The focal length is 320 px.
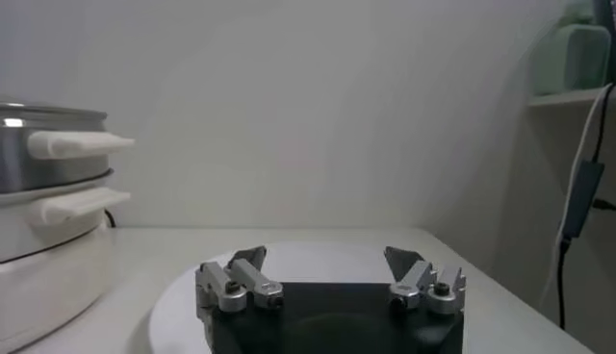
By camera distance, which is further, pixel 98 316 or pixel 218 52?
pixel 218 52

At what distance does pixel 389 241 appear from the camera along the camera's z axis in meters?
0.606

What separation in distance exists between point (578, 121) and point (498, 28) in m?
0.272

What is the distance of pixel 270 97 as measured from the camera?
61.8cm

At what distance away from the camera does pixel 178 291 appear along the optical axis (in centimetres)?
34.0

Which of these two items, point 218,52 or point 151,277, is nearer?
point 151,277

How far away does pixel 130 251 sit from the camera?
523 mm

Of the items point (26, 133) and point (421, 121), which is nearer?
point (26, 133)

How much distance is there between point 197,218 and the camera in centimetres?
64.8

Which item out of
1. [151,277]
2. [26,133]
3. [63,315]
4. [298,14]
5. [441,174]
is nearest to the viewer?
[26,133]

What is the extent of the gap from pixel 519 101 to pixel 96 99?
0.860 metres

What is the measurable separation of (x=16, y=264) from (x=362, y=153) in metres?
0.541

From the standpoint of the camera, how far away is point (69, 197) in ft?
0.975

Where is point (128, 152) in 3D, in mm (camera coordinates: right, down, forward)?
(-359, -51, 615)

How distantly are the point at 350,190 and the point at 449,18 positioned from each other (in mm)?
394

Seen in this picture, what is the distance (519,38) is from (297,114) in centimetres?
47.8

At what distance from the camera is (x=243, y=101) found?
61.5 centimetres

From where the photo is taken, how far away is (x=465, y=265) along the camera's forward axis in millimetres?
502

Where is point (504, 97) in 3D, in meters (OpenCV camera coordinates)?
(0.407, -0.170, 0.658)

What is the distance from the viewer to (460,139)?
0.667m

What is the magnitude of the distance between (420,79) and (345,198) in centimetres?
28.7

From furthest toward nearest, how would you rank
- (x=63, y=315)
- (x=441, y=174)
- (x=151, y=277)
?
(x=441, y=174) > (x=151, y=277) > (x=63, y=315)

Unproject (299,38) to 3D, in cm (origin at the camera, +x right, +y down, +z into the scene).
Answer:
(-2.3, -26.7, 60.2)
